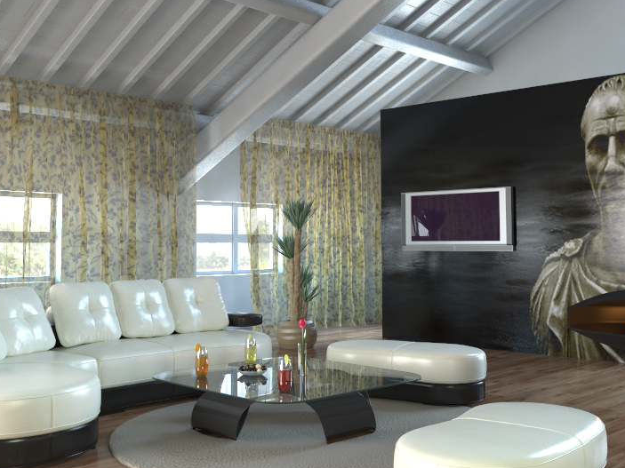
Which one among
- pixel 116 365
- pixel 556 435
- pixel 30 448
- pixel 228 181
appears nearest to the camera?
pixel 556 435

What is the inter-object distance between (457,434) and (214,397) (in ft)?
5.62

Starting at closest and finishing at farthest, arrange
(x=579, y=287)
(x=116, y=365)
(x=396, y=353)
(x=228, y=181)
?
(x=116, y=365)
(x=396, y=353)
(x=579, y=287)
(x=228, y=181)

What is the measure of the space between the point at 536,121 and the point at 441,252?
1.71m

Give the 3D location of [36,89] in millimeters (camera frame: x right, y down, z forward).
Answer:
(-4148, -2172, 11632)

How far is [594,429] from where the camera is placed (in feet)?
10.2

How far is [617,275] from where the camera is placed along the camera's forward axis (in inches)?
283

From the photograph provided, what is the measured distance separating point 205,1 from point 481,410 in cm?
492

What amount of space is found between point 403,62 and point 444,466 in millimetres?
7384

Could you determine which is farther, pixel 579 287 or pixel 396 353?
pixel 579 287

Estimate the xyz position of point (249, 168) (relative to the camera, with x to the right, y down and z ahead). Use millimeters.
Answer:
(-1230, -1282, 15272)

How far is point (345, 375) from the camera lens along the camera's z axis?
4.58 metres

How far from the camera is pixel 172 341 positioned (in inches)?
216

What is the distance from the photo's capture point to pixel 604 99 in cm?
727

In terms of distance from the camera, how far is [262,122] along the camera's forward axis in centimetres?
839

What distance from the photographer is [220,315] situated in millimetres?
6126

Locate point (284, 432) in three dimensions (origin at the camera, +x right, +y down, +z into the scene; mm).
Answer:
(-154, 1097, 4414)

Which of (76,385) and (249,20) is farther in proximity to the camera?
(249,20)

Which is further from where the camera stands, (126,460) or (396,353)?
(396,353)

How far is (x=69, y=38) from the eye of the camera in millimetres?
6902

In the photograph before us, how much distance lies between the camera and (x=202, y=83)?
8.32m

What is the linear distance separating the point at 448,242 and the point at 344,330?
2086 millimetres

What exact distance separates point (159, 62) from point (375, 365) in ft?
13.2
